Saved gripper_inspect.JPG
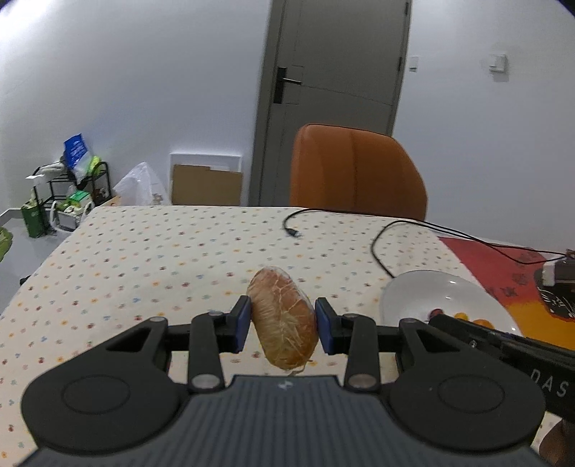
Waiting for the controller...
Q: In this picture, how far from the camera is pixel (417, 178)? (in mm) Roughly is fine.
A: About 698 millimeters
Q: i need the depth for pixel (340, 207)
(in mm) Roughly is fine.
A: About 651 millimeters
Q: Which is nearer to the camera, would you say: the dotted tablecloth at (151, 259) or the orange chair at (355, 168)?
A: The dotted tablecloth
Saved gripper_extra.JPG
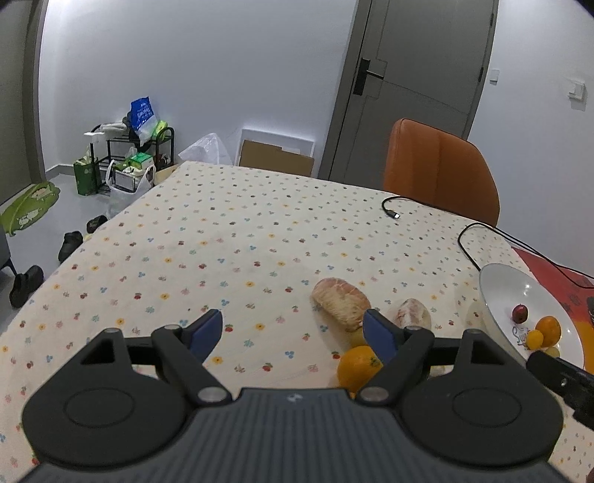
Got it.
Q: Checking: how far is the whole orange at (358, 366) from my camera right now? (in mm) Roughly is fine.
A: About 169 millimeters
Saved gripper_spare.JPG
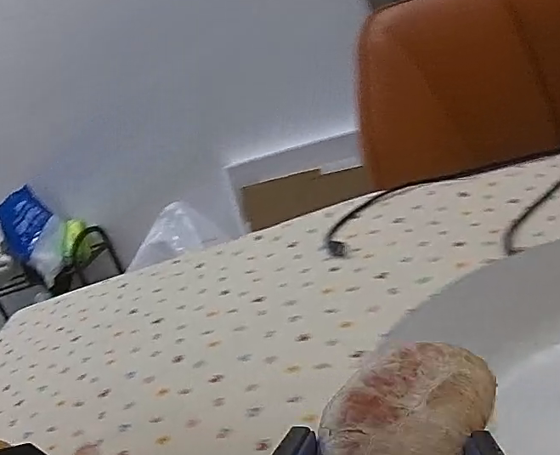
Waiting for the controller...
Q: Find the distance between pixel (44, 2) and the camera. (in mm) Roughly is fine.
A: About 1753 millimeters
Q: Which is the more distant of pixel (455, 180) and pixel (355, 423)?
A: Pixel (455, 180)
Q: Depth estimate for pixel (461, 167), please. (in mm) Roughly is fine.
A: About 584 millimeters
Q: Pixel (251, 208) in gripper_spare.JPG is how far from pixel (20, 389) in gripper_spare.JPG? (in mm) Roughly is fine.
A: About 1349 millimeters
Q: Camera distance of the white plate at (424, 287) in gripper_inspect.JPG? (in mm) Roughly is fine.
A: About 301 millimeters
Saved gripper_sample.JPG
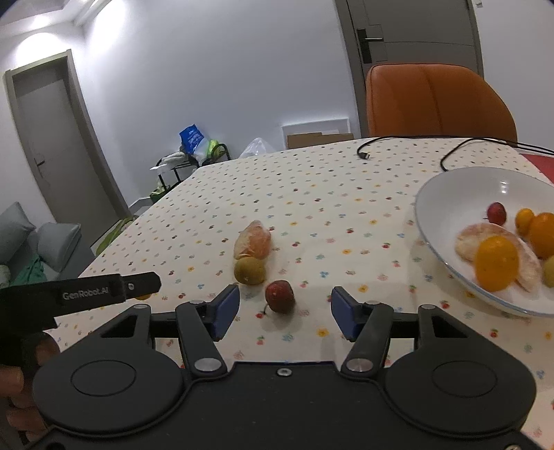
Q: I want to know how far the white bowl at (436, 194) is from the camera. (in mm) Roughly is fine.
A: About 216 millimeters
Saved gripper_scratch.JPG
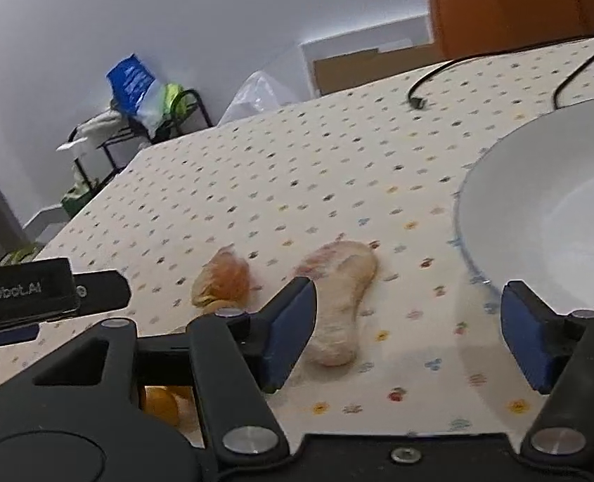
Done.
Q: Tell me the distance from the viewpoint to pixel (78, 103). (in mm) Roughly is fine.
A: About 2170 millimeters
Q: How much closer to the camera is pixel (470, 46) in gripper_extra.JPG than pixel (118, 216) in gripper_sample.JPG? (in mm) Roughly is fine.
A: 1308 millimeters
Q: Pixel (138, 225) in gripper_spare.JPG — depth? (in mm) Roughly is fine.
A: About 1951 millimeters
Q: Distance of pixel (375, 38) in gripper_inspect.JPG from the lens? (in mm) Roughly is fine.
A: About 1232 millimeters
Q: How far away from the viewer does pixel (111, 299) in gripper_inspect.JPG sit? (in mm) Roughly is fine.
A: About 251 millimeters
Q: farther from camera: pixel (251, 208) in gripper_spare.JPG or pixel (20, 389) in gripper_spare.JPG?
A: Pixel (251, 208) in gripper_spare.JPG
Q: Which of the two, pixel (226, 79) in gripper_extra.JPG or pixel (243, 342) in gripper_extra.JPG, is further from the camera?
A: Pixel (226, 79) in gripper_extra.JPG
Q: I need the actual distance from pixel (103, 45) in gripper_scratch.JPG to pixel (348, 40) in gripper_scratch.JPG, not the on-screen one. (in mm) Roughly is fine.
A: About 1042 millimeters
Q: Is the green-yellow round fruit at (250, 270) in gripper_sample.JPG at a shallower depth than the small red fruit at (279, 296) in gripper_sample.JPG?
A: No
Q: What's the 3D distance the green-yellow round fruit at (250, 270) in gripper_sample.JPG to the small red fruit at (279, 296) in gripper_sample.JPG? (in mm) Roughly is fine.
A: About 42 millimeters
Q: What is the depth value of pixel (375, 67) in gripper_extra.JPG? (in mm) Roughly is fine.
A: About 1274 millimeters
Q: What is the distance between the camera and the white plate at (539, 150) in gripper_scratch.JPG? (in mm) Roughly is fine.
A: About 276 millimeters
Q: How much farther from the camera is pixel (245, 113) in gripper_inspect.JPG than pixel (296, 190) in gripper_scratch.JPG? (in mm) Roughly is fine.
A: 1024 millimeters
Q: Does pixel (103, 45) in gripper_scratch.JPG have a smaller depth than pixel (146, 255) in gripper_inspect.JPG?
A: No
